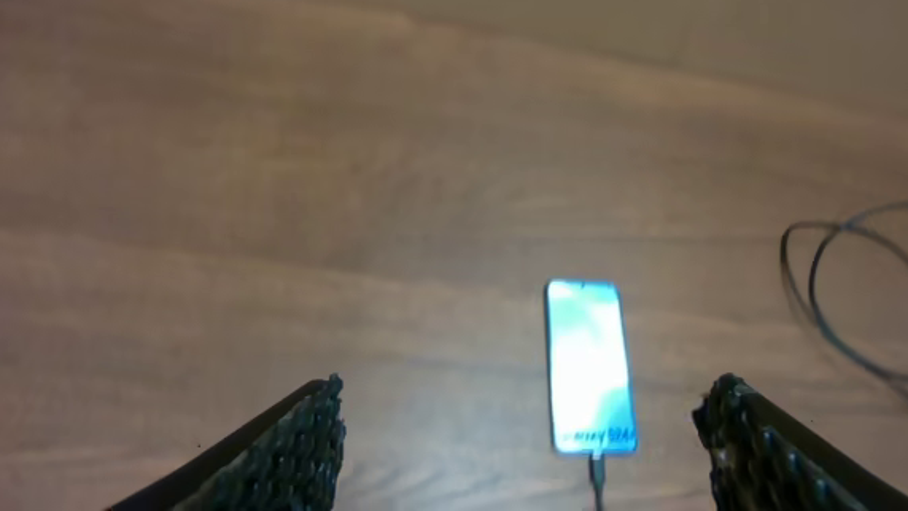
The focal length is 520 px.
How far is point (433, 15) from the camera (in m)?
0.673
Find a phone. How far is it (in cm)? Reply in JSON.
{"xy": [589, 365], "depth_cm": 48.2}
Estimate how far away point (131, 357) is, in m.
0.412
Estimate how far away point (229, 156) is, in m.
0.517
